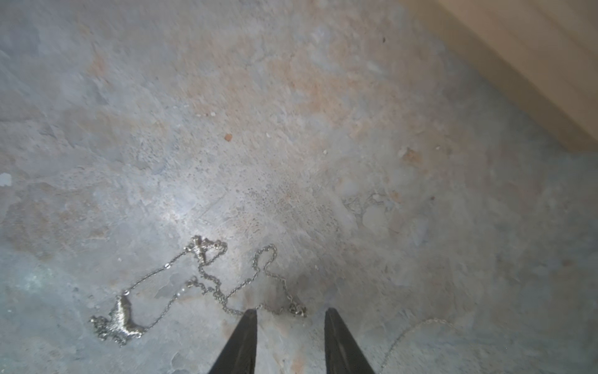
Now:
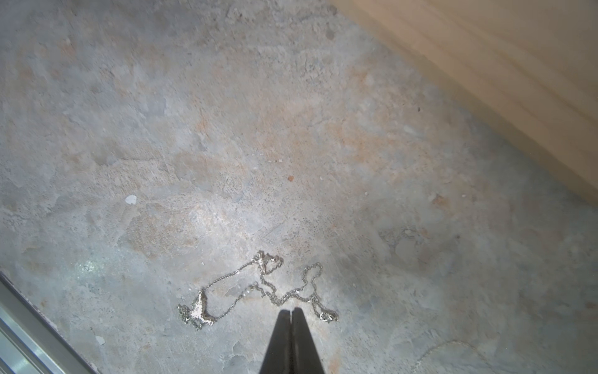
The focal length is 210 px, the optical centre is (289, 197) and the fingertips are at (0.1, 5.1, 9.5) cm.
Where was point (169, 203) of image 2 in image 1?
[62, 182]
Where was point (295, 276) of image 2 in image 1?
[244, 264]
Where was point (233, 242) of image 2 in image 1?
[158, 227]
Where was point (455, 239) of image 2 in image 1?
[429, 201]
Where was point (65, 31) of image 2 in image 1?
out of view
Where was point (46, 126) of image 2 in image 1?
out of view
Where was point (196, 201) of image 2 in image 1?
[101, 176]
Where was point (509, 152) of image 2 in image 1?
[486, 92]
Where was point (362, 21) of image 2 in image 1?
out of view
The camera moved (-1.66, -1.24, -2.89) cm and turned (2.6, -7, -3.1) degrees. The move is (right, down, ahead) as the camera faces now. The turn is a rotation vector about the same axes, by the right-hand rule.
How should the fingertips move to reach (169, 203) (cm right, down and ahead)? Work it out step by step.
In image 1: (62, 182)
Lens distortion: small
With the camera's turn undone = (62, 182) rotated by (-2.6, 7, 3.1) degrees = (113, 182)
Disparity in x = 113 − 169 = -56 px
Pixels from centre = 113 − 289 = -176 px
Depth = (focal length × move right − pixels from centre × move ahead) / disparity = (210 × (-1.66) − (-176) × (-2.89)) / (-56) = (-348.6 − 508.64) / (-56) = -857.24 / (-56) = 15.3 cm
Right of the camera = (x − centre x) × depth / focal length = (169 − 289) × 15.3 / 210 = -8.7 cm
Down from the camera = (y − centre y) × depth / focal length = (203 − 197) × 15.3 / 210 = 0.4 cm
Offset = (right, down, depth) − fingertips = (-8.7, 0.4, 15.3) − (0.1, 5.1, 9.5) = (-8.8, -4.7, 5.8) cm
Is that point where the fingertips would close? no
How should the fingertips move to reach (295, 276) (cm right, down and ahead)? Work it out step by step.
In image 1: (244, 264)
Lens distortion: small
With the camera's turn undone = (244, 264) rotated by (-2.6, 7, 3.1) degrees = (266, 271)
Disparity in x = 266 − 295 = -29 px
Pixels from centre = 266 − 289 = -23 px
Depth = (focal length × move right − pixels from centre × move ahead) / disparity = (210 × (-1.66) − (-23) × (-2.89)) / (-29) = (-348.6 − 66.47) / (-29) = -415.07 / (-29) = 14.3 cm
Right of the camera ≈ 0.4 cm
Down from the camera ≈ 5.0 cm
Offset = (right, down, depth) − fingertips = (0.4, 5.0, 14.3) − (0.1, 5.1, 9.5) = (0.3, -0.1, 4.8) cm
Is that point where the fingertips would close? no
